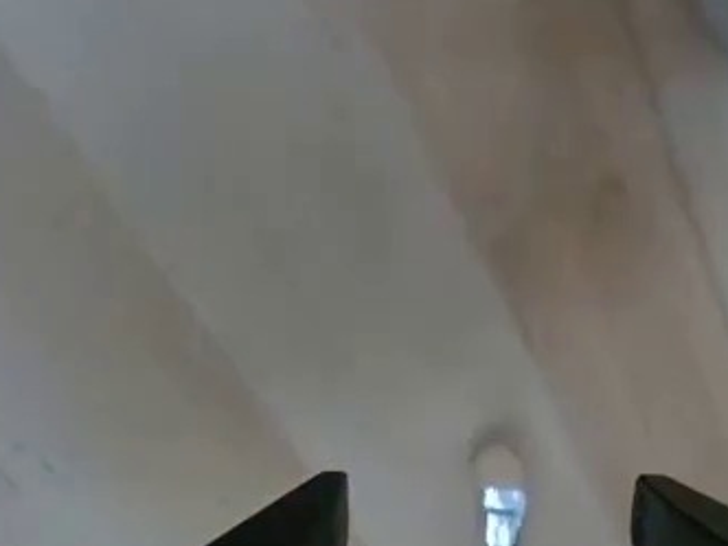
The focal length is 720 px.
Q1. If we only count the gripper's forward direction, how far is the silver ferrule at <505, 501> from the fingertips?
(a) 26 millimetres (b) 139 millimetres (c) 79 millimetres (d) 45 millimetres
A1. a

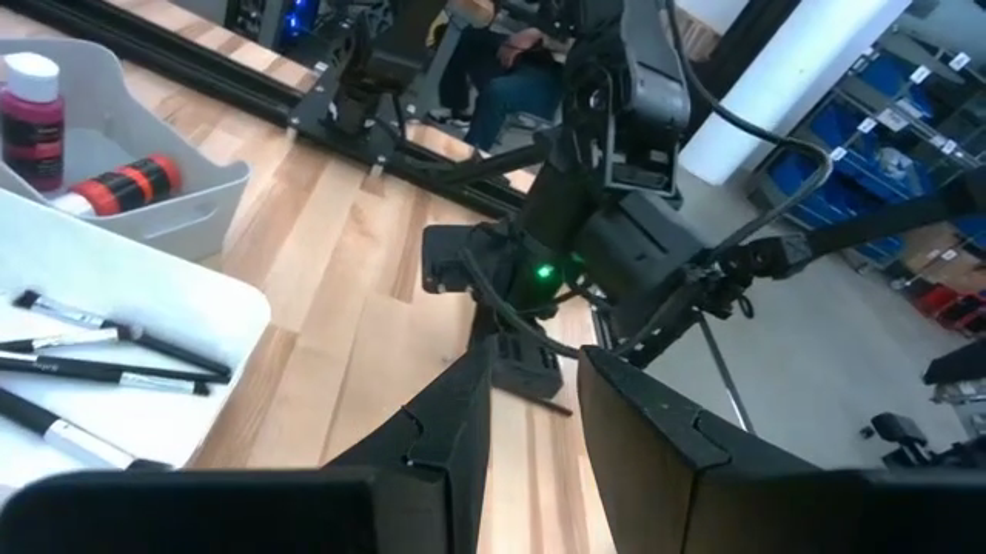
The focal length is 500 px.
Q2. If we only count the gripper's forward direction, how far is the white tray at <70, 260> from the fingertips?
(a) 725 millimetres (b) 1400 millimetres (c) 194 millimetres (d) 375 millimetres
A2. c

